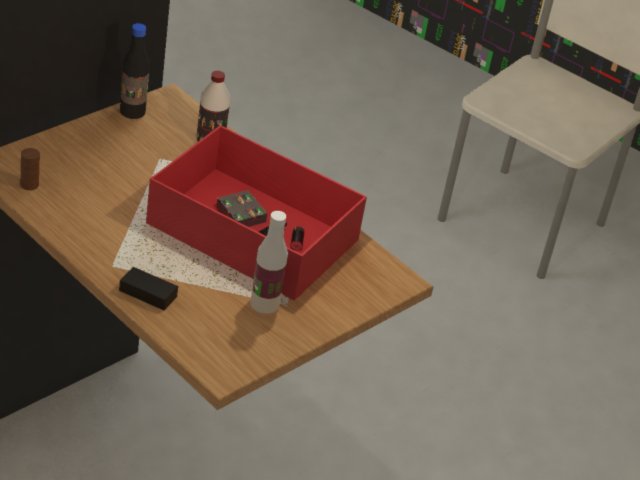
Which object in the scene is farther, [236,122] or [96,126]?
[236,122]

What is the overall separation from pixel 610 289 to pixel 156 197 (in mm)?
2052

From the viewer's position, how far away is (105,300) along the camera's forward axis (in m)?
3.205

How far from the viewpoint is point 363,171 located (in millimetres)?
5243

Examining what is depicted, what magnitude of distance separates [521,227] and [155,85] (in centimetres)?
168.1

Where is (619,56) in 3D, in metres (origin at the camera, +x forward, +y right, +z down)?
(4.866, 0.918, -0.562)

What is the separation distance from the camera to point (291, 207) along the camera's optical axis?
3.497 meters

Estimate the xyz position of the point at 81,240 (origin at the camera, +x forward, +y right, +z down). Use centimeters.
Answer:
(331.8, -49.8, 0.1)

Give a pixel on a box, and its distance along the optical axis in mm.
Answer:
(148, 288), 3185 mm

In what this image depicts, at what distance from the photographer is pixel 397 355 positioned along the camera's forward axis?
4575 mm

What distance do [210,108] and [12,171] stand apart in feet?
1.500

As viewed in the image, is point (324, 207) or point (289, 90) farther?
point (289, 90)

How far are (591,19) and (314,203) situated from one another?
1.752m

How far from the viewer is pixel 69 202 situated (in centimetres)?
340.9

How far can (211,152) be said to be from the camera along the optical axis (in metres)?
3.509

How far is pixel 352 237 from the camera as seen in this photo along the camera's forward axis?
3.404 m

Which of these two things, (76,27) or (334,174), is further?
(334,174)

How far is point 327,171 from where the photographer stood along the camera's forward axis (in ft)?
17.111
